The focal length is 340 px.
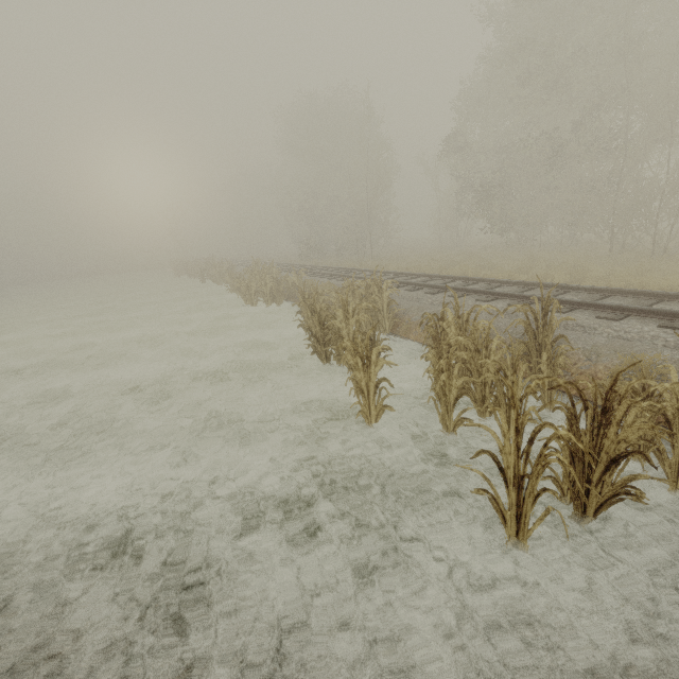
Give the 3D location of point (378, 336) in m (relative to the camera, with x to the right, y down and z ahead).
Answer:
(0.83, -0.06, 7.29)

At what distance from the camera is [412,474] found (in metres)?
4.56

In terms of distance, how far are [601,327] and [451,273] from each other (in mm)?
9775

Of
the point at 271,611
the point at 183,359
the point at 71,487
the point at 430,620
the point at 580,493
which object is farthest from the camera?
the point at 183,359

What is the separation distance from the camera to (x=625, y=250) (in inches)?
638

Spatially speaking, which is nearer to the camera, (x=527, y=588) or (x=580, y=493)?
(x=527, y=588)

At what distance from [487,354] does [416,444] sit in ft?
5.61

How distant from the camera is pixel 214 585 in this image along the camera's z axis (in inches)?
132

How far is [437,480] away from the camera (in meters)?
4.42

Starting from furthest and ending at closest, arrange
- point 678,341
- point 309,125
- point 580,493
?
point 309,125 > point 678,341 > point 580,493

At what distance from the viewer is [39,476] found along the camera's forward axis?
532cm

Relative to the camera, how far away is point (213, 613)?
3092 millimetres

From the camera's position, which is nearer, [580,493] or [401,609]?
[401,609]

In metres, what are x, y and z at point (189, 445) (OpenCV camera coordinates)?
(-2.56, 1.80, 5.79)

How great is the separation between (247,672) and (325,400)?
4.46 meters

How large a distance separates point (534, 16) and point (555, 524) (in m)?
25.5

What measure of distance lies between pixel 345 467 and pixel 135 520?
2.75 m

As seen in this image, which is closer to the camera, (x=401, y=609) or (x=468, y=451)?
(x=401, y=609)

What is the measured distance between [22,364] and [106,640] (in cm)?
1231

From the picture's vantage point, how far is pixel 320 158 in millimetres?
34062

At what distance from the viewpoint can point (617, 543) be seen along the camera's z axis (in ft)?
10.9

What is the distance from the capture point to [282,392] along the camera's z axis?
745 cm

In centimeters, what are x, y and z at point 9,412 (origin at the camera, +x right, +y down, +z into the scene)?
(-758, 167, 779)
